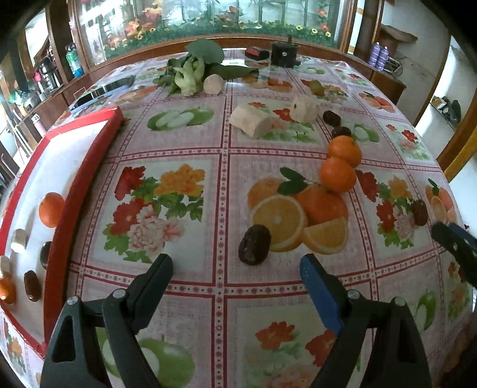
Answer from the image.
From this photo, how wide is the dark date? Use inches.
Roughly 0.7 inches

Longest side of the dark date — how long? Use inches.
Roughly 1.1 inches

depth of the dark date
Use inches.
Roughly 4.4 inches

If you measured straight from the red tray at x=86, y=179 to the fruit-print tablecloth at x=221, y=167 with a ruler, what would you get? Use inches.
Roughly 5.4 inches

